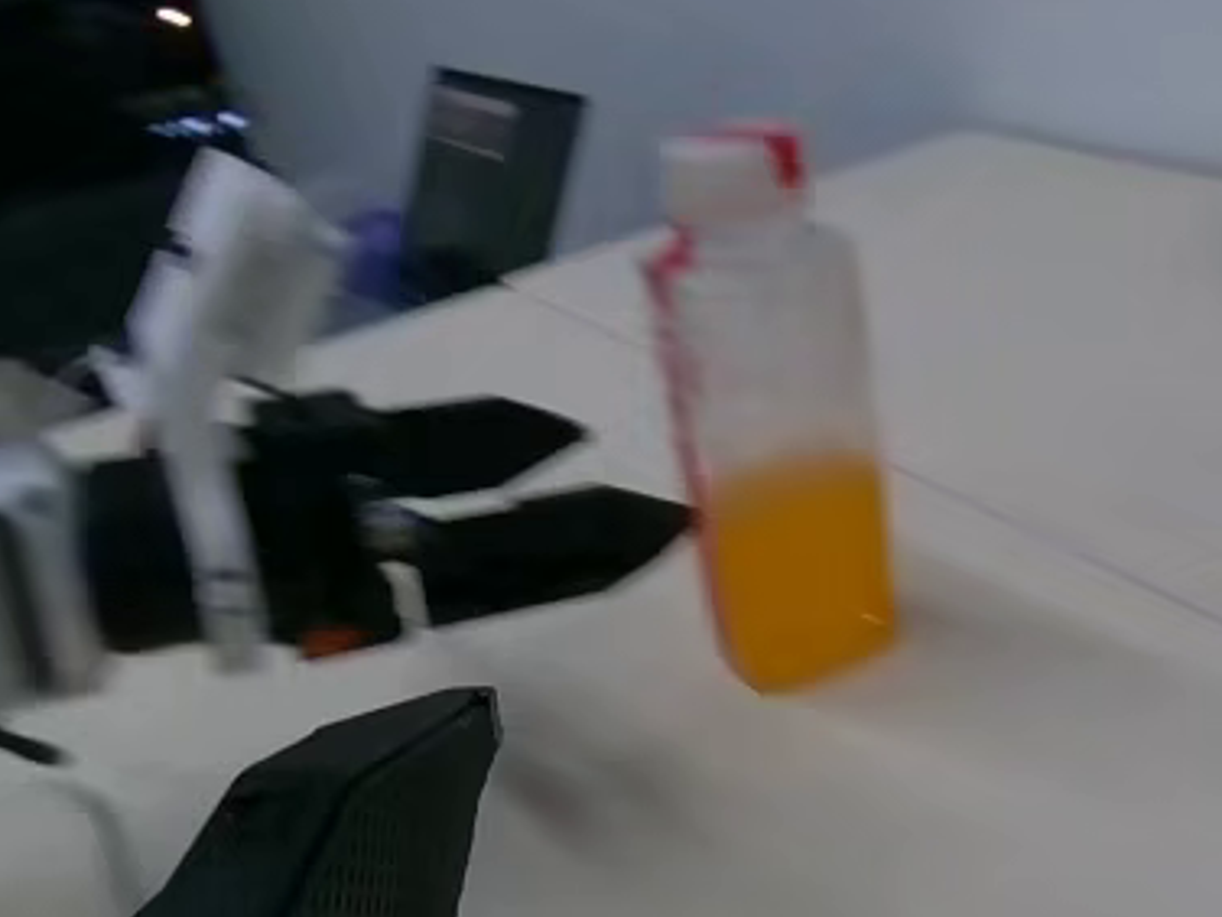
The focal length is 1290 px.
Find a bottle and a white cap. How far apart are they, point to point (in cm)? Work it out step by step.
Bottle: at (755, 287), depth ~ 31.9 cm
White cap: at (726, 180), depth ~ 31.4 cm
Gap in the image plane ~ 2.6 cm
Depth gap = 31.9 - 31.4 = 0.5 cm
Distance = sqrt(gap in the image plane**2 + depth gap**2) = sqrt(2.6**2 + 0.5**2) = 2.6 cm
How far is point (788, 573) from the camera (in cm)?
35.2
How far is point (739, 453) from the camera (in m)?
0.334
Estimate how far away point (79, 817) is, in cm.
36.2
